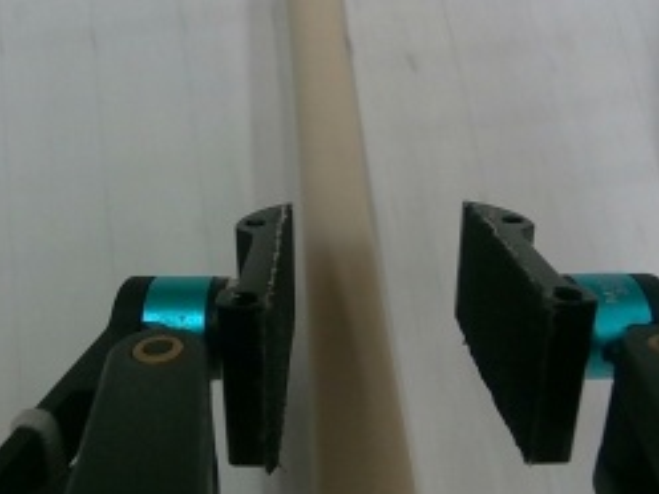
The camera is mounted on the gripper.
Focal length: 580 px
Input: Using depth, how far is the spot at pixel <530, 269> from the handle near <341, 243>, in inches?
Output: About 2.6 in.
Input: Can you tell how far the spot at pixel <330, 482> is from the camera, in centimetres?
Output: About 11.2 cm.
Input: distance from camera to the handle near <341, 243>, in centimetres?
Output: About 14.0 cm.
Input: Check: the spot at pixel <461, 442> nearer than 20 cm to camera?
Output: Yep.
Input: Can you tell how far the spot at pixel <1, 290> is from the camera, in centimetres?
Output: About 13.6 cm.
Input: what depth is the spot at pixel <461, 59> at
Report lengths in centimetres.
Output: About 15.3 cm.
